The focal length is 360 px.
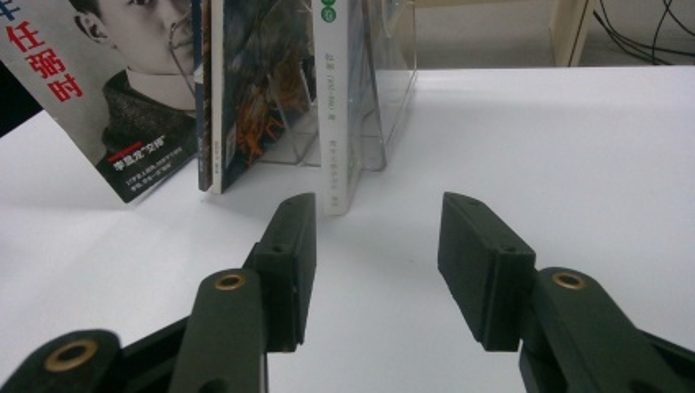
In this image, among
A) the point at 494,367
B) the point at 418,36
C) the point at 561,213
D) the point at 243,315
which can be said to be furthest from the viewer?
the point at 418,36

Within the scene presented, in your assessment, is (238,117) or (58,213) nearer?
(238,117)

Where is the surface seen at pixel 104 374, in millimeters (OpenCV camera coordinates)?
(-35, 25, 50)

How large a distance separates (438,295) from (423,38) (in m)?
2.038

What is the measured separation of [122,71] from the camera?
28.9cm

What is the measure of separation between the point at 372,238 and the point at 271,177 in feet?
0.388

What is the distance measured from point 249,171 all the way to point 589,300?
0.304 meters

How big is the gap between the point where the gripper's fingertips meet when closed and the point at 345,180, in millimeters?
134

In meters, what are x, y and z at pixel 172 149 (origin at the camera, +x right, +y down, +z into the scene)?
(-0.169, -0.046, 0.344)

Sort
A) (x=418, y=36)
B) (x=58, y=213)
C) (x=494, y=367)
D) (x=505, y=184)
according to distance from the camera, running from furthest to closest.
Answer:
(x=418, y=36)
(x=58, y=213)
(x=505, y=184)
(x=494, y=367)

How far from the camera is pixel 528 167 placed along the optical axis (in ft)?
0.896

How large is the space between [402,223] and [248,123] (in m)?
0.160

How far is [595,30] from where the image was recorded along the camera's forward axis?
1699 mm

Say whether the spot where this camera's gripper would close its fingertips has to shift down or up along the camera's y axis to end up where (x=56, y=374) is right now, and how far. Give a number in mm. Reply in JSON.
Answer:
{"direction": "down", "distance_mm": 18}

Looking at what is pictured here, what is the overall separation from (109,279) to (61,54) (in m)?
0.168

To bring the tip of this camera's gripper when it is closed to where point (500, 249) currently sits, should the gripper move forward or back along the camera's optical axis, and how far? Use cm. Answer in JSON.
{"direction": "back", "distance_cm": 4.1}

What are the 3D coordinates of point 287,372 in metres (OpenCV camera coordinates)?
(-0.034, 0.099, 0.200)

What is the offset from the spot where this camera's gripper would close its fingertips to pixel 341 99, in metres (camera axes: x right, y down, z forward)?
(-0.012, -0.060, 0.083)

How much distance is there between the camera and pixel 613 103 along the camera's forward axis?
308 millimetres

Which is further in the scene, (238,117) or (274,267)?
(238,117)

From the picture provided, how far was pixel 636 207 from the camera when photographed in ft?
0.760

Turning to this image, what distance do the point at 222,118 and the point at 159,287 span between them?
0.130 m

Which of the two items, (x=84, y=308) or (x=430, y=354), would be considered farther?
(x=84, y=308)

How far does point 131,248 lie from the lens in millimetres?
290

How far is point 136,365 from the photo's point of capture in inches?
2.43

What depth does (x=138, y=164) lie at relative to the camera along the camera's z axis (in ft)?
1.050

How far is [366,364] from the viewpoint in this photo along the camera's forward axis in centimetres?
19.6
